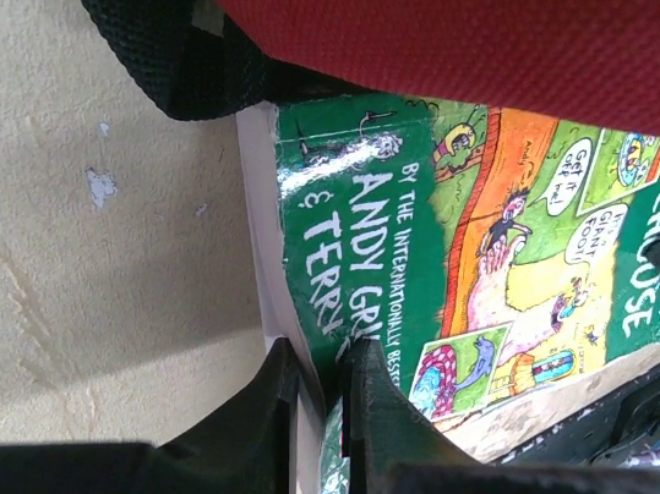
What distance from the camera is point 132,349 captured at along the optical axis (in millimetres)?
140

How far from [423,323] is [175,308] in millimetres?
68

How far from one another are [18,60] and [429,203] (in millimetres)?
87

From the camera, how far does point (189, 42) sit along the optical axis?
0.093 metres

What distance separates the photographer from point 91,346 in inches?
5.24

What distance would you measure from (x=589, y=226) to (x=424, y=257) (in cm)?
6.6

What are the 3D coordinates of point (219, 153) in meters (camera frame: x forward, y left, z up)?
(0.123, 0.025, 0.021)

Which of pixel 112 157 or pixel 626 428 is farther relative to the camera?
pixel 626 428

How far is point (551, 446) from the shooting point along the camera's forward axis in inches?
13.15

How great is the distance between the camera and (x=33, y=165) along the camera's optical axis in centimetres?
10.6

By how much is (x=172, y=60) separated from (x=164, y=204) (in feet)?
0.135

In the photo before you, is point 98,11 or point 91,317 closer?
point 98,11

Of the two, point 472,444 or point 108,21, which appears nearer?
point 108,21

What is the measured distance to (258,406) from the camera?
9.3 cm

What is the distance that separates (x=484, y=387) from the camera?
0.606ft

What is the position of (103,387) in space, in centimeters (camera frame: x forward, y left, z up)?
(14.2, 6.0, -3.7)

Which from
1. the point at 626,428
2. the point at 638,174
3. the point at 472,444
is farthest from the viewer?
the point at 626,428

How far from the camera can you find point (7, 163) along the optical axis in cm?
10.4

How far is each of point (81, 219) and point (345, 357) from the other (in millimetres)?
69

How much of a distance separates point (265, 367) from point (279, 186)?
0.129 ft

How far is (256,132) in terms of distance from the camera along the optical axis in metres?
0.108

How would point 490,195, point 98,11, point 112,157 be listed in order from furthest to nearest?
point 490,195, point 112,157, point 98,11

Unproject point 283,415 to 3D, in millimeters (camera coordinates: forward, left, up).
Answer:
(89, 8, -29)
